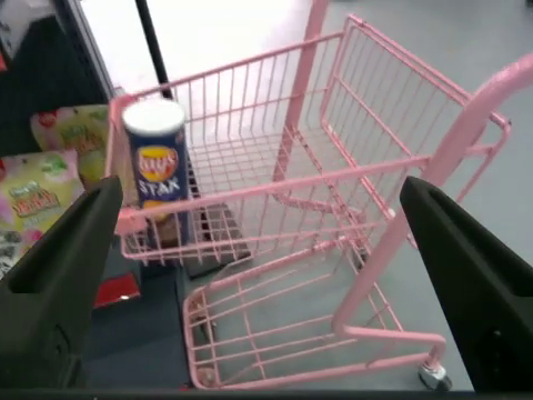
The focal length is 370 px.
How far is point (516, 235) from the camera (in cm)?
126.3
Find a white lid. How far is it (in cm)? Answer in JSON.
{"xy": [152, 117], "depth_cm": 39.2}
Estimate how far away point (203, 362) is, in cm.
86.9
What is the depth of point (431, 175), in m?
0.408
